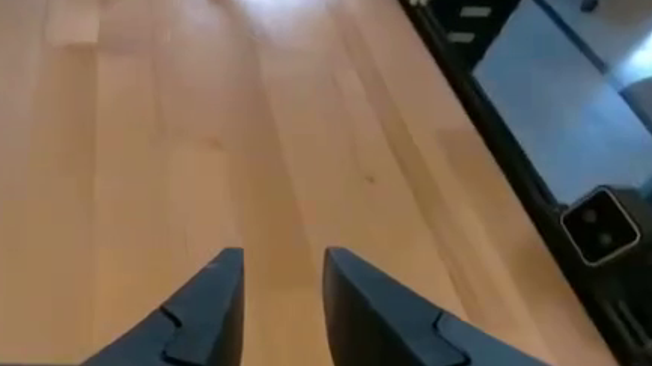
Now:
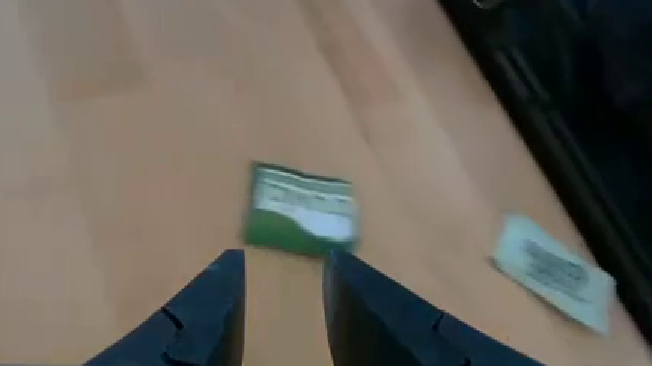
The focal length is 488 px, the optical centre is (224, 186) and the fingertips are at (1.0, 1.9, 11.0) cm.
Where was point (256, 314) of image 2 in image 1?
out of view
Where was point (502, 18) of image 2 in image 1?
[607, 279]
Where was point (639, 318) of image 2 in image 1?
out of view
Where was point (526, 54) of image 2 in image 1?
[631, 309]
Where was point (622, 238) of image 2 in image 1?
out of view
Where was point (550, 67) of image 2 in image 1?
out of view
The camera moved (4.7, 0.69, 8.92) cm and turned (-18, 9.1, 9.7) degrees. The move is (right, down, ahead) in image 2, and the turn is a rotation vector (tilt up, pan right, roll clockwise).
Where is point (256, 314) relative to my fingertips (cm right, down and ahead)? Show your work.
Same point in image 1: out of view, so can't triangulate
Depth by eye ≈ 20.4 cm
Right of the camera = (x - centre x) × depth / focal length = (256 - 224) × 20.4 / 488 = 1.3 cm
Down from the camera = (y - centre y) × depth / focal length = (314 - 186) × 20.4 / 488 = 5.4 cm
From the fingertips = (right, down, depth) - fingertips = (1.3, 5.4, 20.4) - (1.0, 1.9, 11.0) = (0.3, 3.5, 9.4) cm
Between the fingers? no
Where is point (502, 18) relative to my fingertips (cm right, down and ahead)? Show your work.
Same point in image 1: (607, 279)
Lens distortion: small
Without the rotation = (607, 279) rotated by (18, -9.1, -9.7) degrees = (494, 69)
Parallax in y = 69 - 18 = 51 px
Pixels from centre = 69 - 186 = -117 px
Depth = (focal length × move down - pixels from centre × move ahead) / parallax = (488 × 0.69 - (-117) × 8.92) / 51 = (336.72 - (-1043.64)) / 51 = 1380.36 / 51 = 27.1 cm
Right of the camera ≈ 15.6 cm
Down from the camera ≈ -9.4 cm
From the fingertips = (right, down, depth) - fingertips = (15.6, -9.4, 27.1) - (1.0, 1.9, 11.0) = (14.6, -11.3, 16.1) cm
Between the fingers? no
